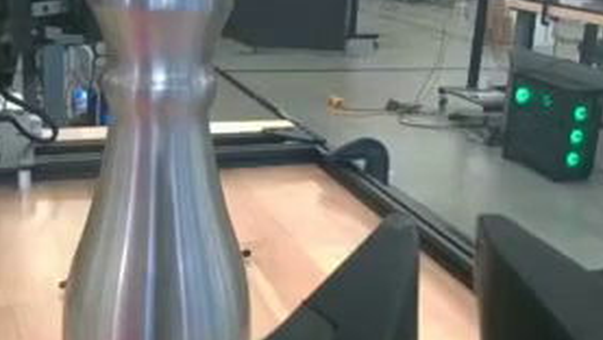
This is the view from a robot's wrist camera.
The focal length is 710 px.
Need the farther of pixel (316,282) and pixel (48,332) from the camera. pixel (316,282)
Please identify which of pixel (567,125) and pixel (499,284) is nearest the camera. pixel (499,284)
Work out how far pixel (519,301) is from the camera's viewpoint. 8.3 cm
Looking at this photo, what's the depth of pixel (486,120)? 400.0 cm
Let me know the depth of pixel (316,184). 74.6 cm
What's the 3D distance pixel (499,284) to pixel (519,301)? 0.7 cm
